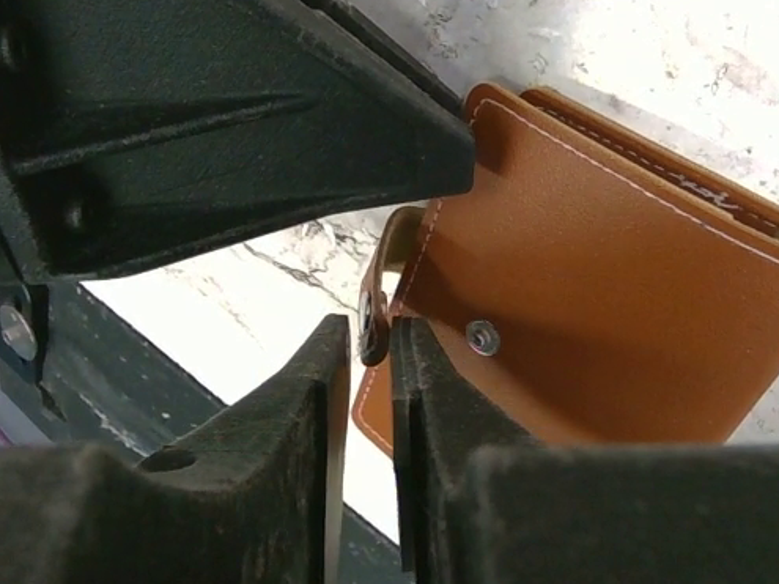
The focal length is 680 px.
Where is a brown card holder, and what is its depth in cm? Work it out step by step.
Position in the image: (619, 287)
Opposite edges: (385, 228), (747, 413)
Span in pixels = √((747 − 385)² + (413 − 228)²) = 407 px
True span ≈ 8.3 cm
Distance from the camera = focal length × true span ÷ span in pixels = 680 × 8.3 ÷ 407 = 13.9 cm
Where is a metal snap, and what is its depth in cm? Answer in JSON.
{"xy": [480, 334], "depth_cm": 15.2}
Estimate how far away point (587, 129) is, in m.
0.139
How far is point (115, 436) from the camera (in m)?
0.323
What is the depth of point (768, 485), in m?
0.033
